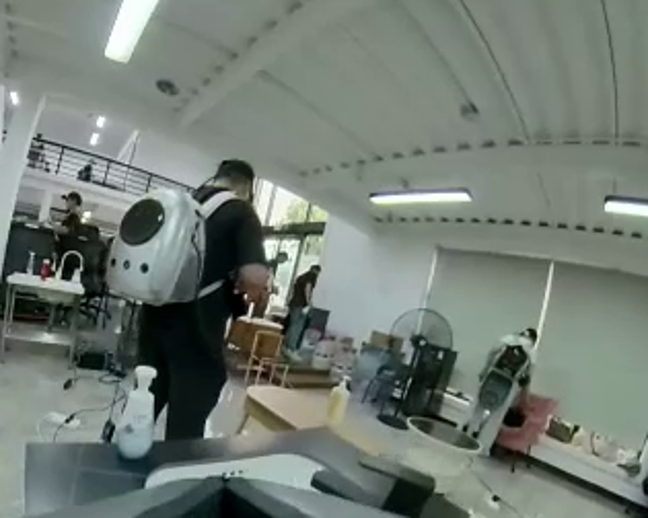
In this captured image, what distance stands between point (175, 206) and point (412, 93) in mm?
2148

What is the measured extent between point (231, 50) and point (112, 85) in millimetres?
1421

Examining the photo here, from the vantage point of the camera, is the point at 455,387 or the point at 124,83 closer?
the point at 124,83

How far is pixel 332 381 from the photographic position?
14.828ft

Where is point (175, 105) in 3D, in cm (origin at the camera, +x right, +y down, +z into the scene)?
(-143.7, -168.3, 296.4)

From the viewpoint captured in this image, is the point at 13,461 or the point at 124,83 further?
the point at 124,83

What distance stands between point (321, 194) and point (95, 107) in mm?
3022

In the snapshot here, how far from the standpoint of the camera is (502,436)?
312.5 centimetres

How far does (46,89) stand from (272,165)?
8.817 ft

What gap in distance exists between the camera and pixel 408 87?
236.6cm

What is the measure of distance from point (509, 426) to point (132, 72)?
206.31 inches

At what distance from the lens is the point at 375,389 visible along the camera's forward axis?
164.20 inches

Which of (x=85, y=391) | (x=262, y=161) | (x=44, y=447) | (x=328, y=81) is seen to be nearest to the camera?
(x=44, y=447)

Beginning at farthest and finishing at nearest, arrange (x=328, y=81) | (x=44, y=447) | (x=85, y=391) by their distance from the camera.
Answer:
(x=328, y=81)
(x=85, y=391)
(x=44, y=447)

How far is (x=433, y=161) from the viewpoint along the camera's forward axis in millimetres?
3201

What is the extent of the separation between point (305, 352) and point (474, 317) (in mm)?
2488

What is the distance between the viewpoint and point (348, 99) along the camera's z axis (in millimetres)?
2658

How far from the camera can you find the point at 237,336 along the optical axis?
3.733 metres

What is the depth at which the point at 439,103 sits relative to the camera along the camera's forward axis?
8.082ft

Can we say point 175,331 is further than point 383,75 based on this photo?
No

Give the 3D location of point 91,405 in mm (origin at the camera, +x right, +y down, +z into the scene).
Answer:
(-1657, 1030, 1645)

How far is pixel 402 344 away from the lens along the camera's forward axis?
4.618 metres

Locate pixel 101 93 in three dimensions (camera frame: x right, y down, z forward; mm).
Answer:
(-2041, -1791, 2504)
